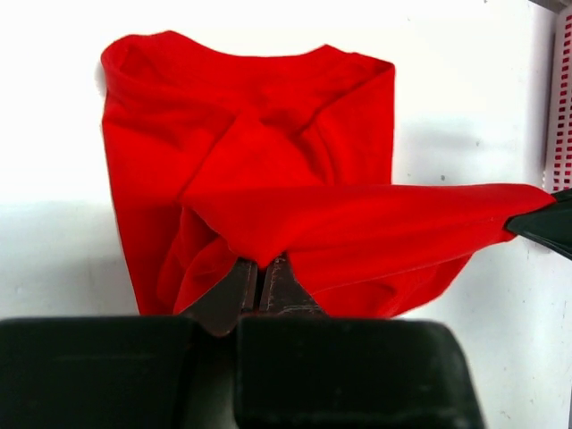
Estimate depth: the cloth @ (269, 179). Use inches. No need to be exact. 10 in
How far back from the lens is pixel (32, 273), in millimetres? 198 mm
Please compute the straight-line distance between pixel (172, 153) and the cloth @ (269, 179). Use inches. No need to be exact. 3 in
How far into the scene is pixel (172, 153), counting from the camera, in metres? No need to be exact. 0.23 m
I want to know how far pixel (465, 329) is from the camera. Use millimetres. 427 mm
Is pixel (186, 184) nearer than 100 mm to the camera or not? no
